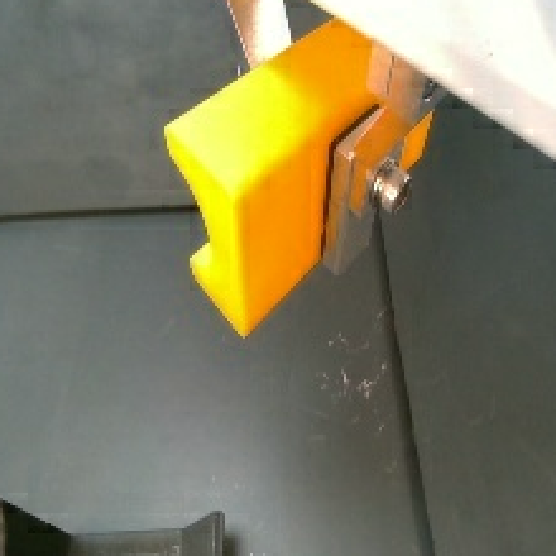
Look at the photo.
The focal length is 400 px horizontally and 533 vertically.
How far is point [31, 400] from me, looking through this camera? 29.1 centimetres
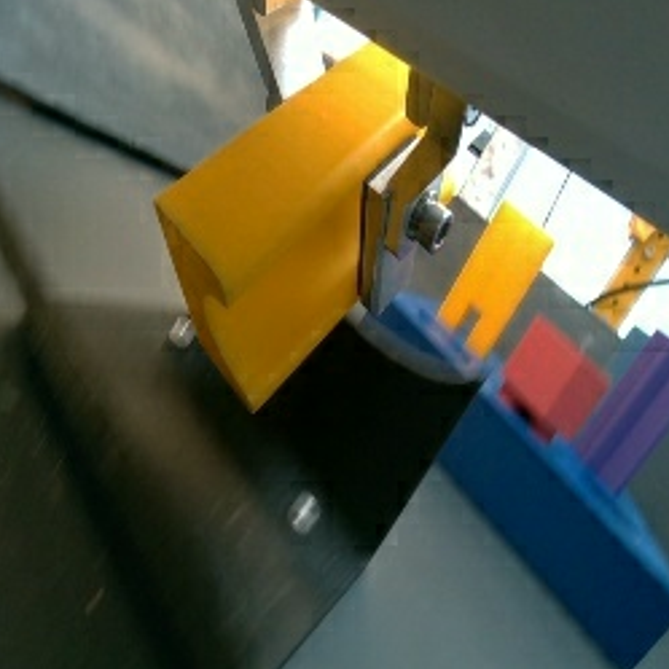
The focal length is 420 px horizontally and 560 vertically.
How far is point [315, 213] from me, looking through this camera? 10.7 centimetres
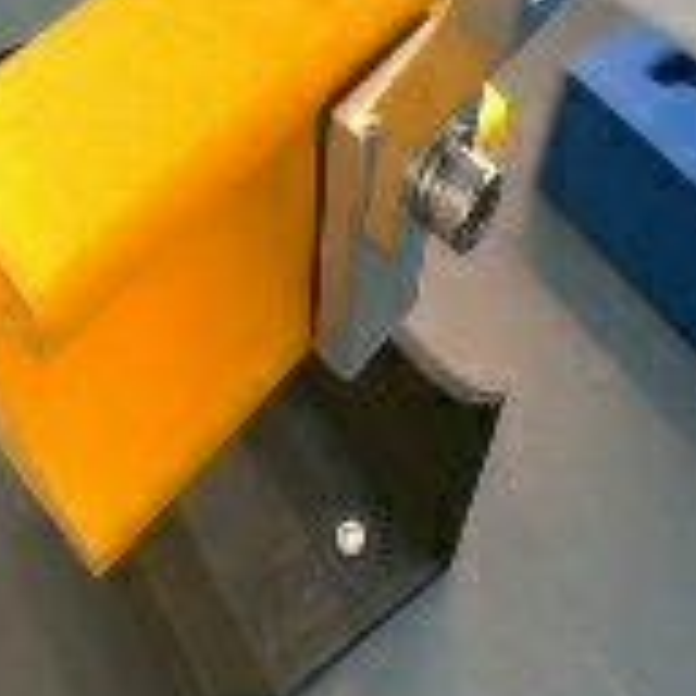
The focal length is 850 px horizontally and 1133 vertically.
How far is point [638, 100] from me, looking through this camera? 37.4 centimetres
